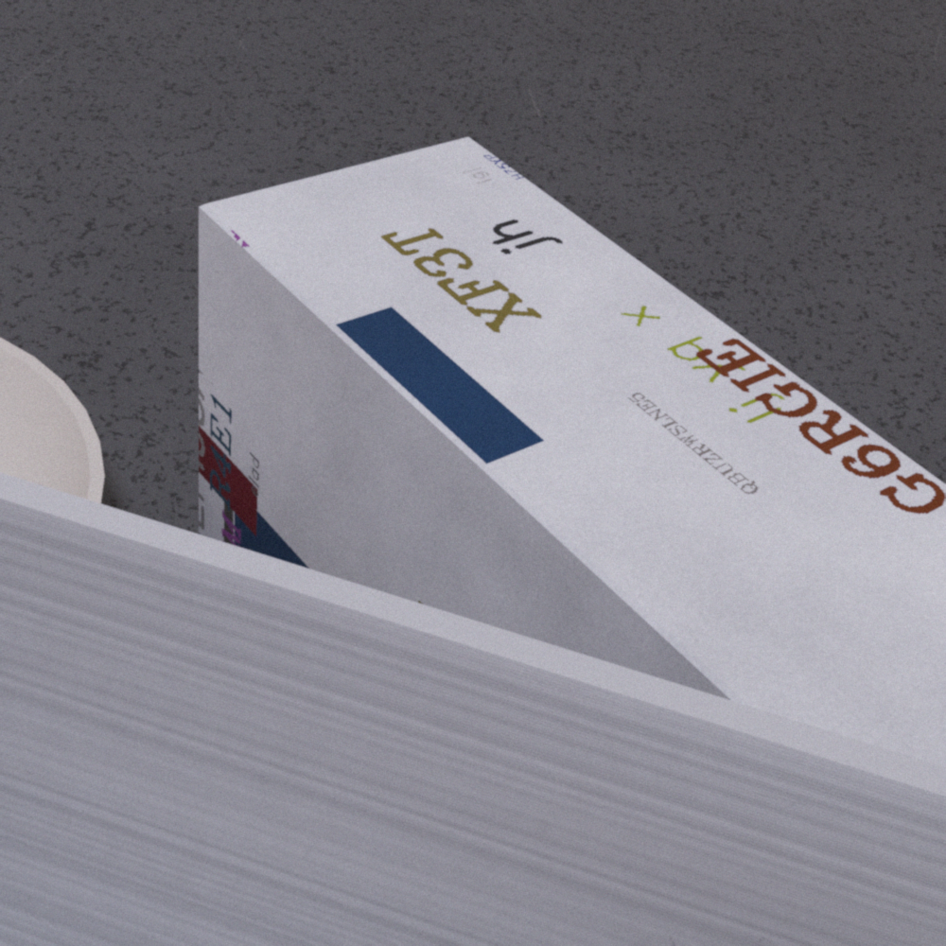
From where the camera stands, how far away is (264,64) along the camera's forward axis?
1.886ft

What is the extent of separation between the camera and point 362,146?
1.755 ft

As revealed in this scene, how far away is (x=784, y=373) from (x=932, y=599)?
58mm

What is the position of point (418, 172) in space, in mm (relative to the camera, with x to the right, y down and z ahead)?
(-11, -62, 315)

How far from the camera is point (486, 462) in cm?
24.5

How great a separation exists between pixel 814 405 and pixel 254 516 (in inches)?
4.82

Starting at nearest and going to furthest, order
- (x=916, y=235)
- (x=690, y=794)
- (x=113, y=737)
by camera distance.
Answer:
(x=690, y=794)
(x=113, y=737)
(x=916, y=235)

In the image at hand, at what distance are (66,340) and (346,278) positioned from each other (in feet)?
0.566

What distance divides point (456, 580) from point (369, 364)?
4.0 cm

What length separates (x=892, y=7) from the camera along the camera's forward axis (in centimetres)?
69.4

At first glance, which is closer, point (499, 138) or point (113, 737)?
point (113, 737)

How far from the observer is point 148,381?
41.8 centimetres

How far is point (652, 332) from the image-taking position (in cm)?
28.0

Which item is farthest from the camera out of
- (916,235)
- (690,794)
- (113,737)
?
(916,235)

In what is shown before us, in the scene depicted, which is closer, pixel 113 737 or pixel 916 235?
pixel 113 737

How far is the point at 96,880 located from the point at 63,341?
0.699ft

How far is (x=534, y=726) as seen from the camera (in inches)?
7.65

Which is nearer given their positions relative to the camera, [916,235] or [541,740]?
[541,740]

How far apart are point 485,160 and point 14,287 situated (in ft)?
0.603

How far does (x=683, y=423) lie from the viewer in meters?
0.259

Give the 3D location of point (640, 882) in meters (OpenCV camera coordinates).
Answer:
(0.023, 0.056, 0.206)

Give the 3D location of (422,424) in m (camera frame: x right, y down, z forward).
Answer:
(-0.009, -0.008, 0.255)

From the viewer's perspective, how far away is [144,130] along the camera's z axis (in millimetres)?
526
